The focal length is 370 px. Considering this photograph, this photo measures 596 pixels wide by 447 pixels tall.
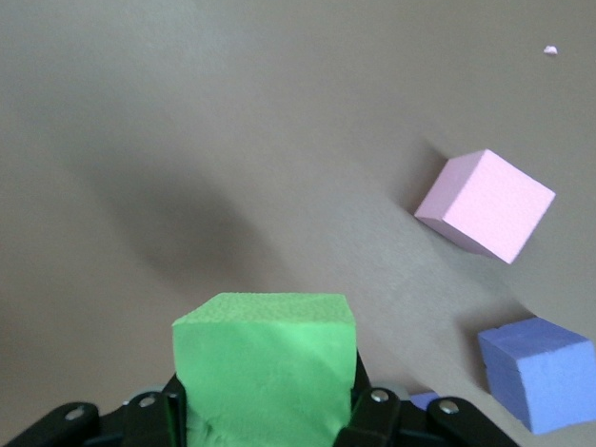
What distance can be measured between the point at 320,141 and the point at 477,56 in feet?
0.511

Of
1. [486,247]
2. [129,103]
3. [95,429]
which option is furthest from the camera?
[129,103]

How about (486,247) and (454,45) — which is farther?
(454,45)

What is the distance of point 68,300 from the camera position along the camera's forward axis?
0.316m

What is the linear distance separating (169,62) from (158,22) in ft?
0.116

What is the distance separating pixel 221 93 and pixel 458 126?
20.7 centimetres

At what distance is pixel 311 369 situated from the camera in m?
0.113

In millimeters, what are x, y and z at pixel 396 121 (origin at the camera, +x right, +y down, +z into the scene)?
(85, -88, 318)

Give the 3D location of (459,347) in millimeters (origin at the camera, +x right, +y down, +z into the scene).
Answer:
(144, 111, 325)

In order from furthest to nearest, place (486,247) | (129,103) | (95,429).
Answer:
(129,103), (486,247), (95,429)

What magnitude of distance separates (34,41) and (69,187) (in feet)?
0.416

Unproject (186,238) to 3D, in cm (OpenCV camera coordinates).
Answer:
(-9.6, 1.3, 31.7)

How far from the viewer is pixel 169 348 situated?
0.319 m

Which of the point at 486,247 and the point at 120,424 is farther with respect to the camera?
the point at 486,247

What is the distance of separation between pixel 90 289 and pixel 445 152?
0.329 meters

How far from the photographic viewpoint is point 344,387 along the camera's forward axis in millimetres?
115

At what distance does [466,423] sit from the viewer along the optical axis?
3.84 inches

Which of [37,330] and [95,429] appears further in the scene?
[37,330]

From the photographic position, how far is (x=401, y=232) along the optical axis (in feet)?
1.053

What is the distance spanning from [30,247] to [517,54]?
453 mm

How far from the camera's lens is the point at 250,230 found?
0.318 meters

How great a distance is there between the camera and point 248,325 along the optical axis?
11.2 cm

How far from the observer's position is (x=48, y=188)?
31.3 cm
